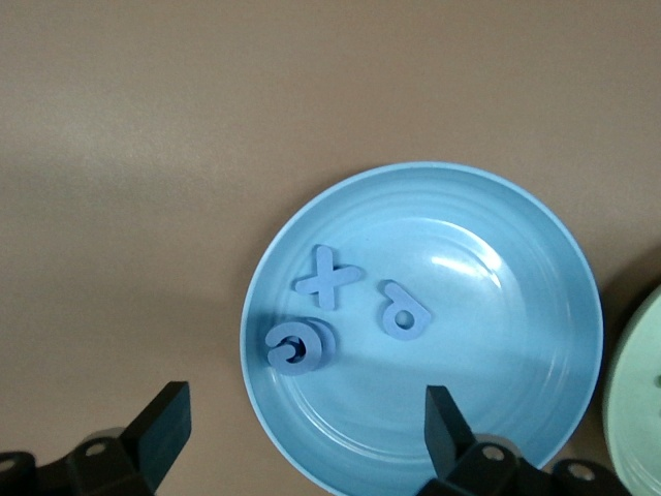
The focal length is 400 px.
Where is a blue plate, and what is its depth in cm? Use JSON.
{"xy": [537, 269], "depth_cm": 22.7}
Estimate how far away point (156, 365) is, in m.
0.25
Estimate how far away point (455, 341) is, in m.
0.24
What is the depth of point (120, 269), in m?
0.24
